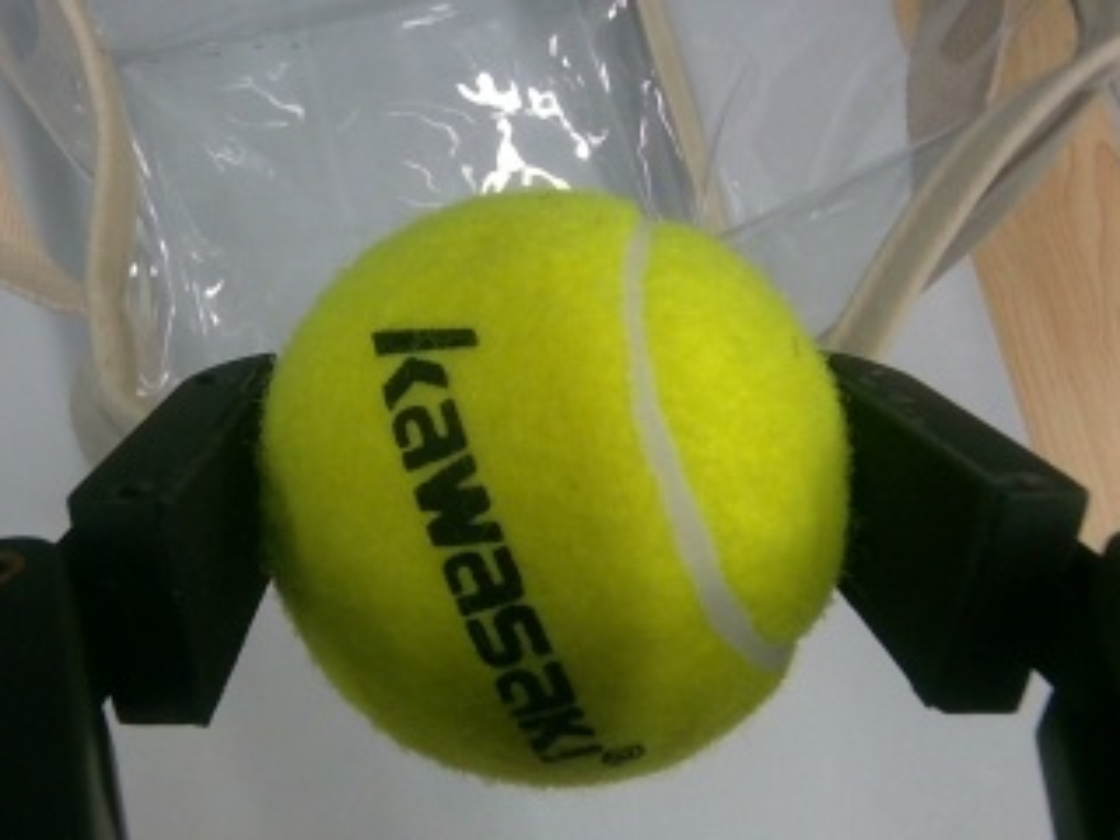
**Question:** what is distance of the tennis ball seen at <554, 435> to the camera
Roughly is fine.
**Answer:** About 7 centimetres

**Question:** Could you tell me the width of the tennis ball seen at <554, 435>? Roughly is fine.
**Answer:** About 6 centimetres

